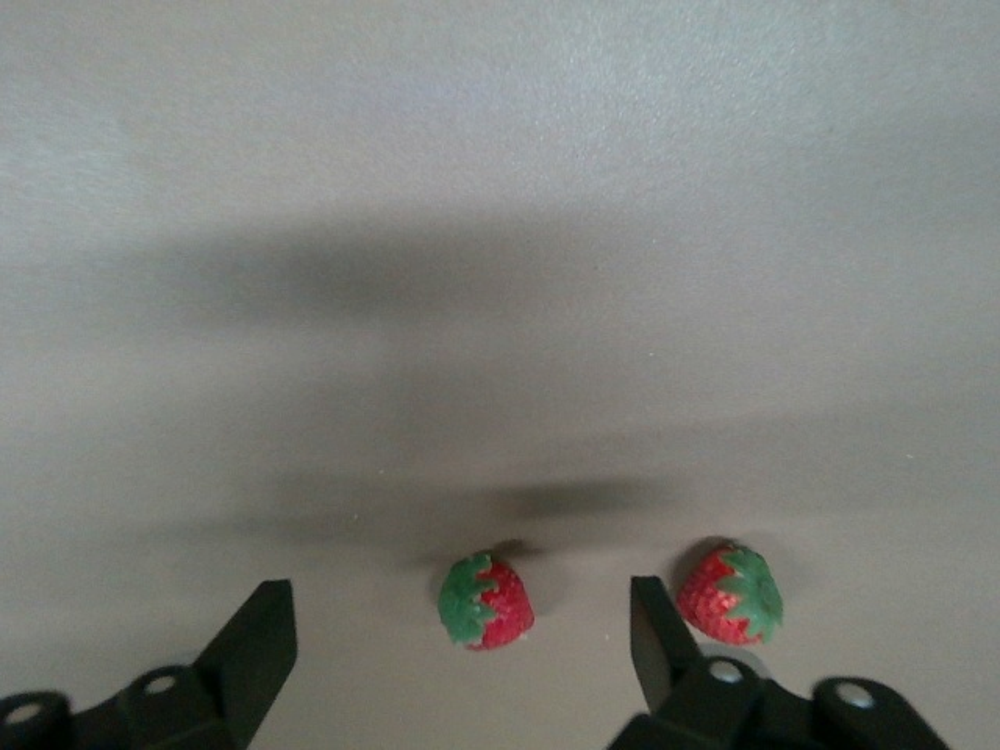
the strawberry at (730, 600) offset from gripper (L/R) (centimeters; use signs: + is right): 8.4
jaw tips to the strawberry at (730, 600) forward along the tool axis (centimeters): 2.7
